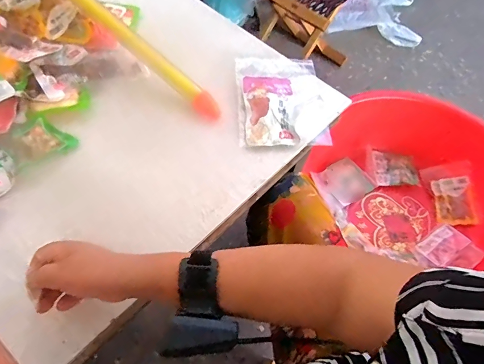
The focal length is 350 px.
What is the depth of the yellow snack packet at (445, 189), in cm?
103.0
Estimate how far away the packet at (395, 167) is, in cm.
107.3
